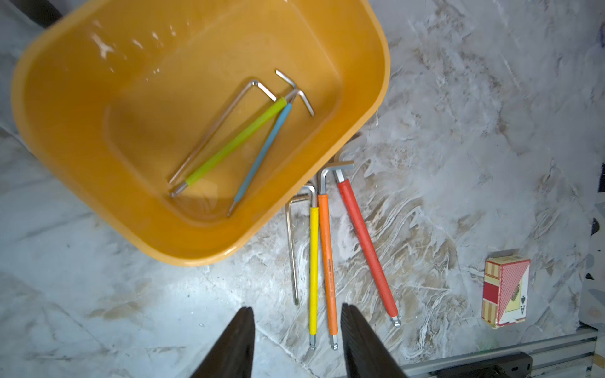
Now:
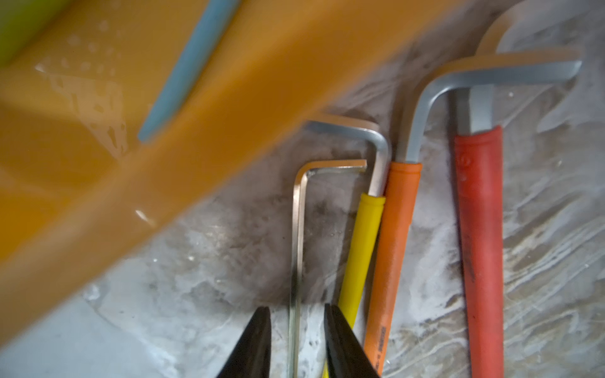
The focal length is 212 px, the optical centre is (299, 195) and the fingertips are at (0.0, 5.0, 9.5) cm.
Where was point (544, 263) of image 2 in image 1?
[386, 224]
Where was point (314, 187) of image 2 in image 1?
[293, 207]
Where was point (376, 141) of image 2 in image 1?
[311, 189]
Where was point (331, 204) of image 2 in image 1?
[300, 213]
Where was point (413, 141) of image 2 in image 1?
[322, 187]
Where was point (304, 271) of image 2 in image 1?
[294, 242]
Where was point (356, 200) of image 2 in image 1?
[309, 210]
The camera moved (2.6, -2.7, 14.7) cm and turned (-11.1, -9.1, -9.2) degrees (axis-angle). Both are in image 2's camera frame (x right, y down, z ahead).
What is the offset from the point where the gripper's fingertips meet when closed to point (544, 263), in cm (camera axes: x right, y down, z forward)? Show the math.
In image 1: (386, 224)
Lens distortion: small
With the camera's turn undone = (386, 224) rotated by (11.1, 9.1, 9.2) degrees = (424, 201)
Parallax in x = 424 - 544 = -120 px
Pixels from centre = 424 - 299 = 125 px
Depth = (focal length * move right - pixels from centre * move ahead) / parallax = (212 * 2.6 - 125 * 14.7) / (-120) = (551.2 - 1837.5) / (-120) = -1286.3 / (-120) = 10.7 cm
Right of the camera: about 12.5 cm
Down from the camera: about 3.2 cm
Offset = (right, down, depth) - fingertips = (12.5, 3.2, 10.7) - (0.0, 5.0, 9.5) = (12.5, -1.8, 1.2) cm
Would closing now pinch that exact spot? no
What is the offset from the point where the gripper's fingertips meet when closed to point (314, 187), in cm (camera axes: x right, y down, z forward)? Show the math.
In image 1: (293, 207)
Lens distortion: small
With the camera's turn undone = (293, 207) rotated by (11.1, 9.1, 9.2) degrees = (328, 167)
Parallax in y = 167 - 187 = -20 px
Pixels from centre = 167 - 195 = -28 px
Depth = (focal length * move down - pixels from centre * move ahead) / parallax = (212 * (-2.7) - (-28) * 14.7) / (-20) = (-572.4 - (-411.6)) / (-20) = -160.8 / (-20) = 8.0 cm
Right of the camera = (x - centre x) * depth / focal length = (314 - 299) * 8.0 / 212 = 0.6 cm
Down from the camera = (y - centre y) * depth / focal length = (187 - 195) * 8.0 / 212 = -0.3 cm
Offset = (right, down, depth) - fingertips = (0.6, -0.3, 8.0) - (0.0, 5.0, 9.5) = (0.6, -5.3, -1.5) cm
Would closing now pinch that exact spot? no
